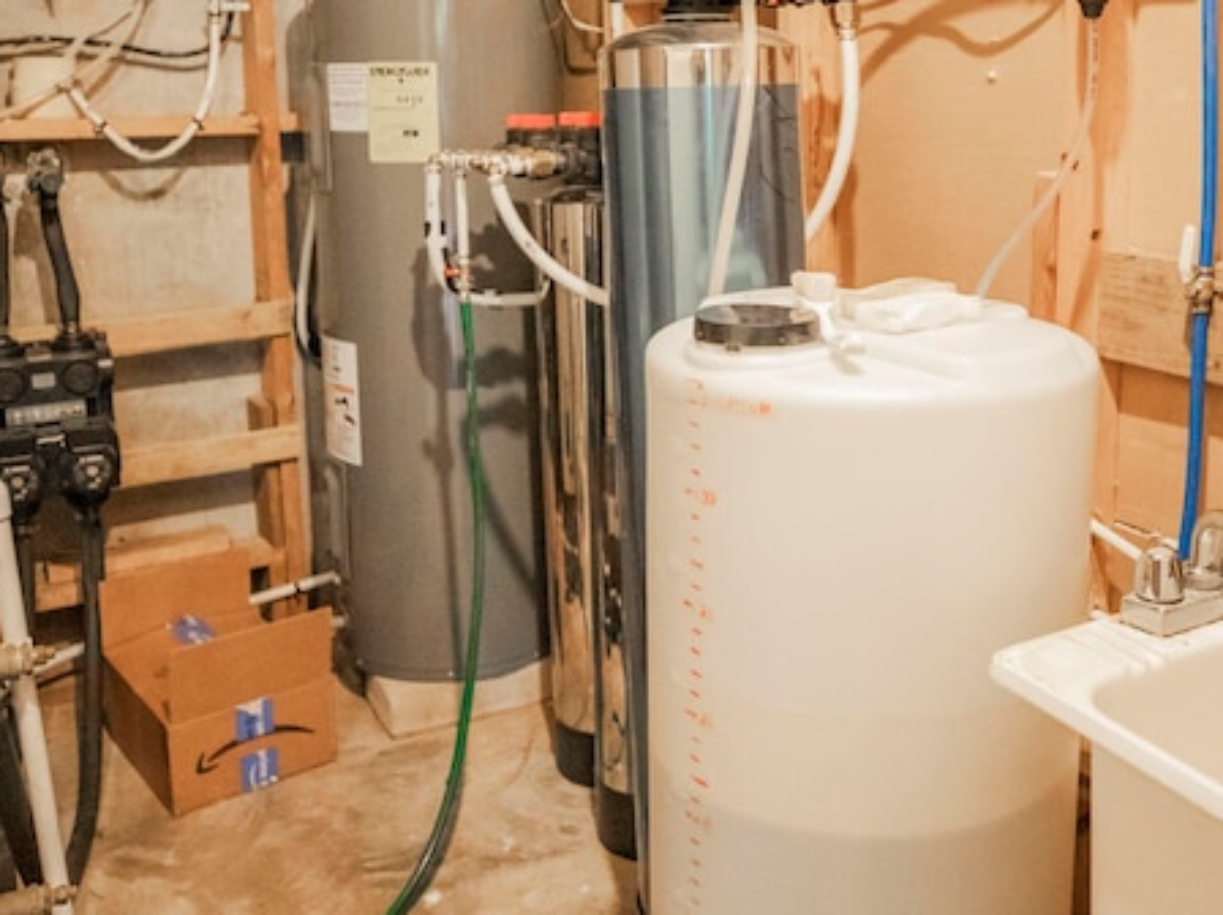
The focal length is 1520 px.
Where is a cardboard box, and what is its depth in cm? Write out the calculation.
Position in the image: (213, 682)
Endpoints: (129, 573), (287, 777)
Size in pixels = √((287 − 129)² + (777 − 573)²) = 258 px
Actual size ≈ 42.8 cm
Distance = focal length × actual size ÷ size in pixels = 1520 × 42.8 ÷ 258 = 252.2 cm
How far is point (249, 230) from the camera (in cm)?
310.0
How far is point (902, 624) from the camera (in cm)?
138.4
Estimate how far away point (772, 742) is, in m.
1.424
